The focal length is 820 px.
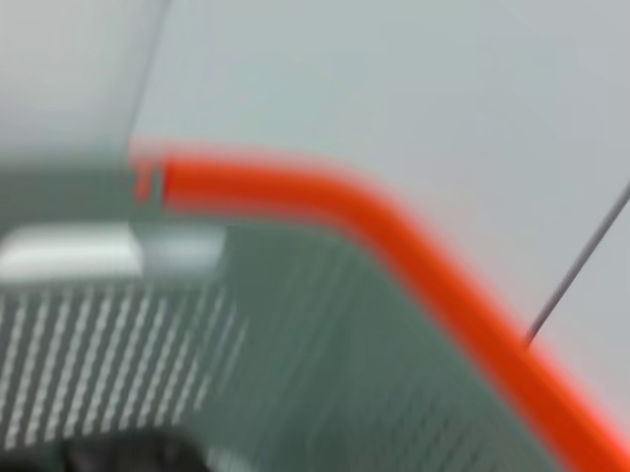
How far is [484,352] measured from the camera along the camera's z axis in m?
0.366

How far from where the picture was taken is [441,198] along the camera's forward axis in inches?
15.67

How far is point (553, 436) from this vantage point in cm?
34.0

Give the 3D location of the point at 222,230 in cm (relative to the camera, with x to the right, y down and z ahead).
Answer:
(-4.3, -0.2, 37.8)

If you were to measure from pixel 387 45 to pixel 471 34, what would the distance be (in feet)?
0.181

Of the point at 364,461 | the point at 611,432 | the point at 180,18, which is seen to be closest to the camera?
the point at 611,432

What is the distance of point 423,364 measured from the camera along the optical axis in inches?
15.53

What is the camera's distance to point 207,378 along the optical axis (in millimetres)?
443

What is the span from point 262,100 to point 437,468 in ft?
0.792

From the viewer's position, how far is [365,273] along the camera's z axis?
0.406 metres

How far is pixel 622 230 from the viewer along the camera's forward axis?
32.6cm

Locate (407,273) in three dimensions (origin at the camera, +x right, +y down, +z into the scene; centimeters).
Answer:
(4.5, 1.8, 39.5)

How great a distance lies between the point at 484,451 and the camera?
372 mm

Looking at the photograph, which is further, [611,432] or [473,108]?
[473,108]

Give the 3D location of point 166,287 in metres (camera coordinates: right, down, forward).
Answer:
(-0.070, 0.024, 0.390)

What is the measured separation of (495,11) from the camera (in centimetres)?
37.1

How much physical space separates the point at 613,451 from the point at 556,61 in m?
0.159

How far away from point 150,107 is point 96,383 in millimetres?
279

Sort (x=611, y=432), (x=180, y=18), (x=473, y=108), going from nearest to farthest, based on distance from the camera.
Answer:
(x=611, y=432), (x=473, y=108), (x=180, y=18)

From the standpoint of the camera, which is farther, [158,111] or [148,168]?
[158,111]

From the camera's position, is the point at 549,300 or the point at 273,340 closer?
the point at 549,300

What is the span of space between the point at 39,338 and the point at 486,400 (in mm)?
202

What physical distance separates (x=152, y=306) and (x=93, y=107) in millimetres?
330
